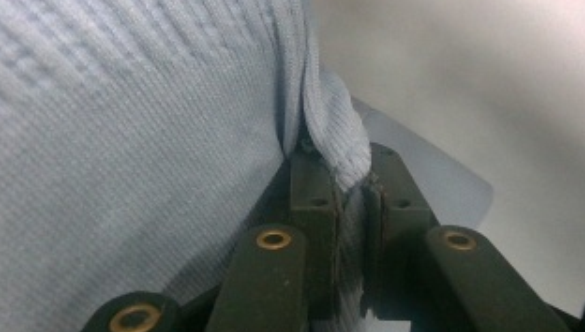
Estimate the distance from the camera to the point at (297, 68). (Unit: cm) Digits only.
10.7
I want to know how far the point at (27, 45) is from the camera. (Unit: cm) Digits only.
7.7
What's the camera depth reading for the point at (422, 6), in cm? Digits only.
19.8
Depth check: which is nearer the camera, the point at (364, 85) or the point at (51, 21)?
point at (51, 21)
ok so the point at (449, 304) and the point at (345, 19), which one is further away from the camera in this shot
point at (345, 19)
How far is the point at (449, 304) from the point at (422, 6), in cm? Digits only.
17.4
